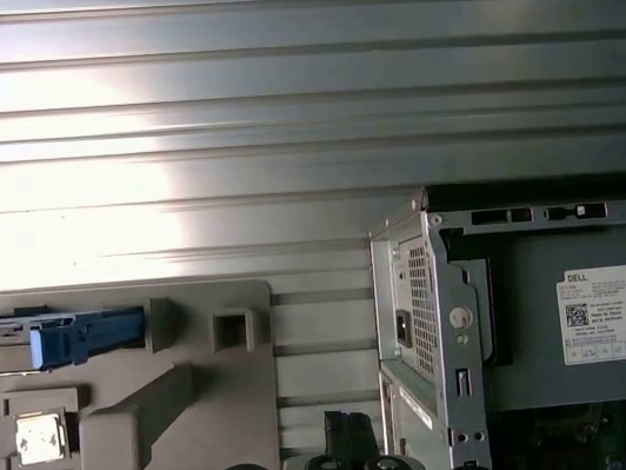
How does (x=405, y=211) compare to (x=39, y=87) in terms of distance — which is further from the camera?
(x=39, y=87)

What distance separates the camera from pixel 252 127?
14.81 inches

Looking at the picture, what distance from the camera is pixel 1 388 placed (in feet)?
1.132

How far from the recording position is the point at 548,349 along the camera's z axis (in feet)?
0.673

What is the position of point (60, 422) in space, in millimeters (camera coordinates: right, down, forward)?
(-185, 137, 334)

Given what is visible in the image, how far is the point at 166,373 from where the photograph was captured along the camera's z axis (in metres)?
0.320

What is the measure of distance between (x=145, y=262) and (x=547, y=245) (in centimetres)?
28.4

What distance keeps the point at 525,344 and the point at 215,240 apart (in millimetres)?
240

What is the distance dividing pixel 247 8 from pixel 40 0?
0.167 m

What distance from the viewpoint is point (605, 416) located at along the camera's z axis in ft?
1.115

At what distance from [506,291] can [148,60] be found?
0.325 m

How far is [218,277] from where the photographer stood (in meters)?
0.364

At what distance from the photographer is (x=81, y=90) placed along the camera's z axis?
0.377 m

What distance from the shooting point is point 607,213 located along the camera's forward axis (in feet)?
0.662

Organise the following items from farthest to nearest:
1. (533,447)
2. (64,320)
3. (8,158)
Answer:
(8,158) → (533,447) → (64,320)

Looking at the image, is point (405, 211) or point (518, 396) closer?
point (518, 396)

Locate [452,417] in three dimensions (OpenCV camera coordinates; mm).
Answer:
(58, 75, 187)

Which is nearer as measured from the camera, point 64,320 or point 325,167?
point 64,320

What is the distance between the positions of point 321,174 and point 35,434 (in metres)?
0.287

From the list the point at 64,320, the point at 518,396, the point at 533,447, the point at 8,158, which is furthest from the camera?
the point at 8,158

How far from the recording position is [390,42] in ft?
1.265

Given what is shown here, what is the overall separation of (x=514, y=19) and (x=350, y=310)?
277 mm

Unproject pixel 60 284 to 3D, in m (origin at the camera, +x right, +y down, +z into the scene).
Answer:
(-0.197, 0.039, 0.361)
